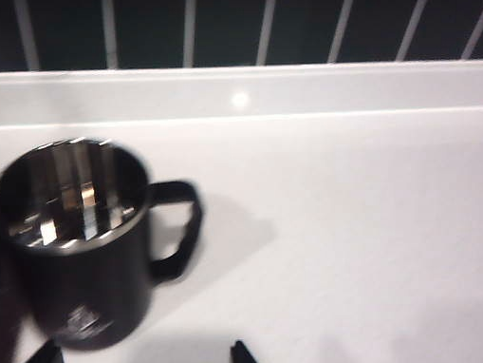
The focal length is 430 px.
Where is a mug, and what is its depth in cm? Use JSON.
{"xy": [74, 200], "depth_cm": 28.1}
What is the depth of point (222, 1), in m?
0.411
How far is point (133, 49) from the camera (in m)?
0.432
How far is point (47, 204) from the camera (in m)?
0.272
